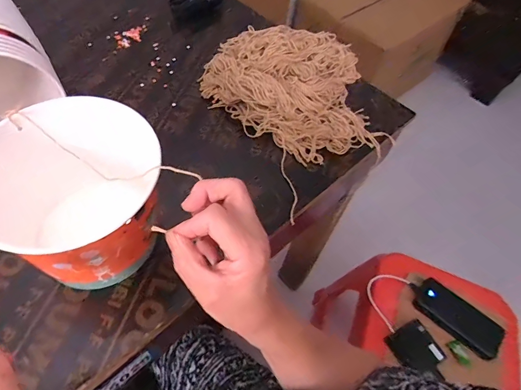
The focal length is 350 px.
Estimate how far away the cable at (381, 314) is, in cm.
71.3
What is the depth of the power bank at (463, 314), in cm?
69.0
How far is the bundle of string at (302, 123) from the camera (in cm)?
52.9
